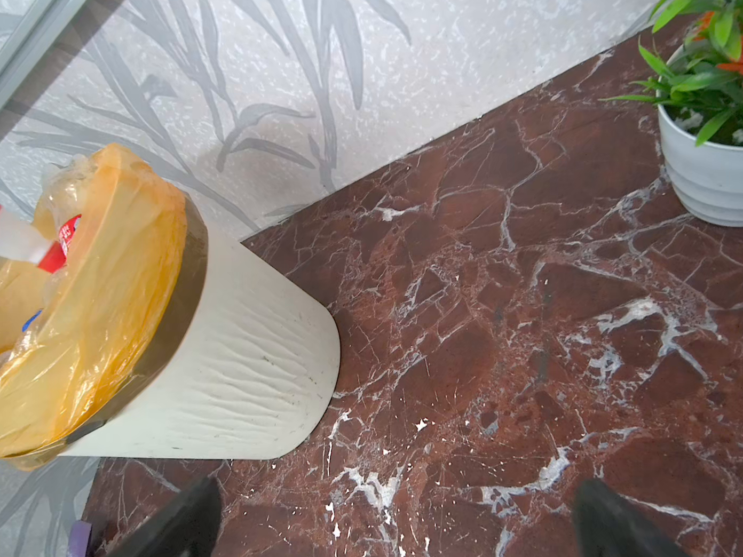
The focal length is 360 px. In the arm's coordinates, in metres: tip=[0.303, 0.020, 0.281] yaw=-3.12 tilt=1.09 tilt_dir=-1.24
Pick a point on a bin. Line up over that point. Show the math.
Bin: pixel (235, 363)
Spot straight below the gripper: (564, 511)
Error right in the image: about -0.245 m
Error up in the image: about 0.112 m
Image right, in the arm's axes = (cos(yaw), sin(yaw)) = (cos(-3.12), sin(-3.12)) = (-1.000, -0.022)
Image up, in the arm's axes = (-sin(yaw), cos(yaw)) = (0.022, -1.000)
Move = error right * image right + error up * image up = -0.245 * (-1.000, -0.022) + 0.112 * (0.022, -1.000) = (0.247, -0.107) m
New position = tip + move = (0.303, 0.020) + (0.247, -0.107) = (0.550, -0.087) m
Length of the move = sqrt(0.247^2 + (-0.107)^2) = 0.269 m
Lined up before moving (within 0.02 m)? 0.269 >= 0.02, so no
